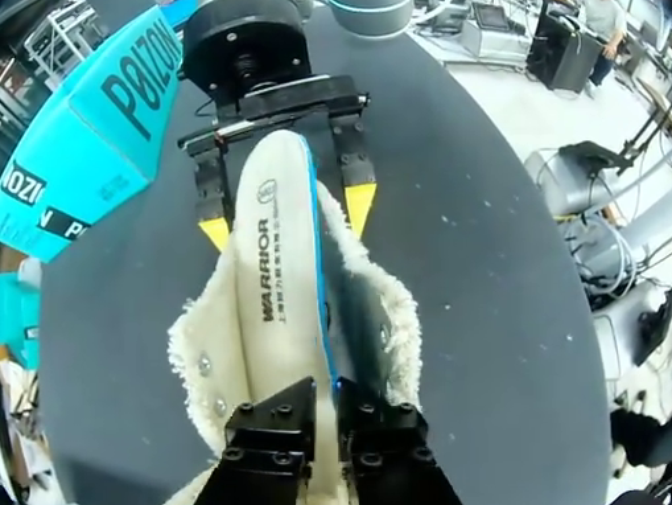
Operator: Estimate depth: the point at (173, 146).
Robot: I'd say 28.7 centimetres.
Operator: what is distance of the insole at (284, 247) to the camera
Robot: 13.1 centimetres or so.
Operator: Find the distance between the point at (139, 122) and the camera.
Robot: Somewhere near 24.3 centimetres.
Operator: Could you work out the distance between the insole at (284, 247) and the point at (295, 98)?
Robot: Somewhere around 9.9 centimetres.
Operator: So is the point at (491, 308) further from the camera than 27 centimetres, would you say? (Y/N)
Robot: N
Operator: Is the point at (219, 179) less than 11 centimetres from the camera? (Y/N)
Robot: N
